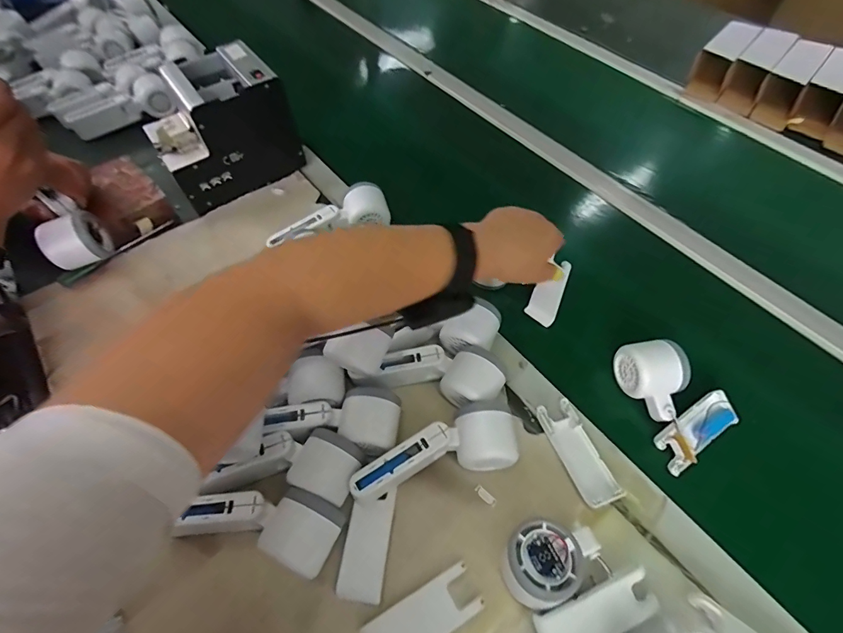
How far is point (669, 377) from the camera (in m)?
0.413
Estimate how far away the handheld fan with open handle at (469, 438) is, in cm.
40.4
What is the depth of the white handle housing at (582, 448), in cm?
42.2
